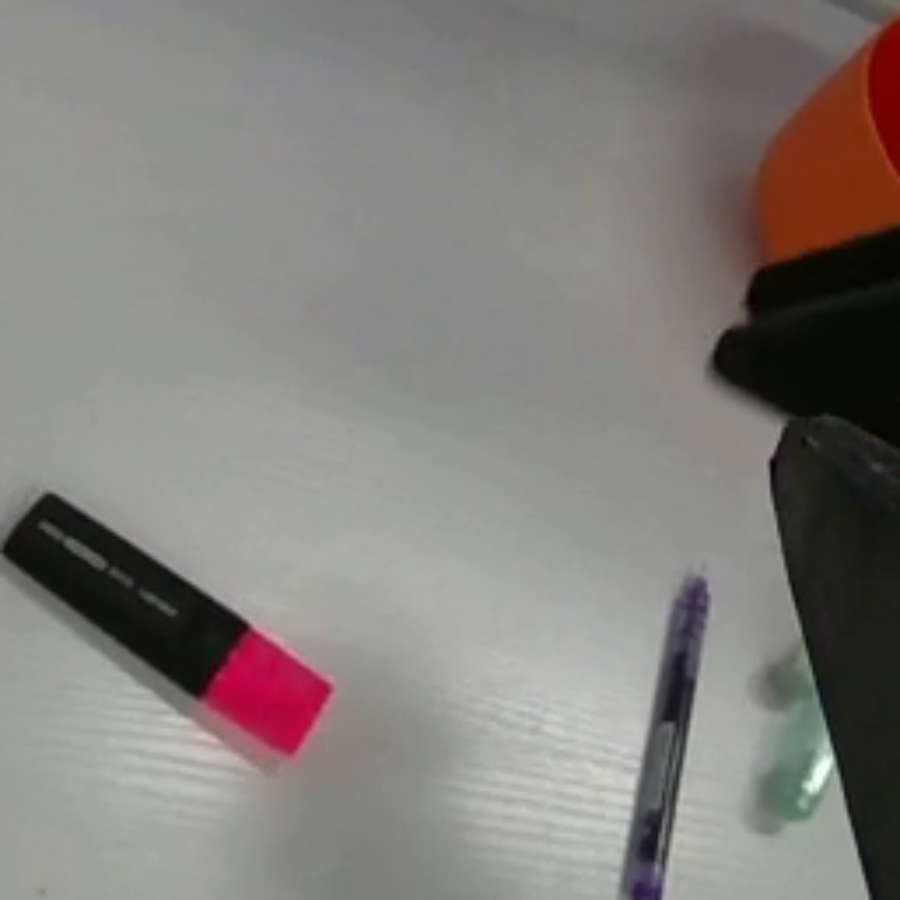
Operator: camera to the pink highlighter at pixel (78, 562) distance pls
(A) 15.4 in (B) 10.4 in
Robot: (A)
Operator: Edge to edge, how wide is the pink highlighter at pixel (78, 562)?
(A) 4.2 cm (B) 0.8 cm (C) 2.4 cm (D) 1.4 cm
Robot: (C)
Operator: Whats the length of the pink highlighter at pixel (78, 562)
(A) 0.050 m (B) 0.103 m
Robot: (B)
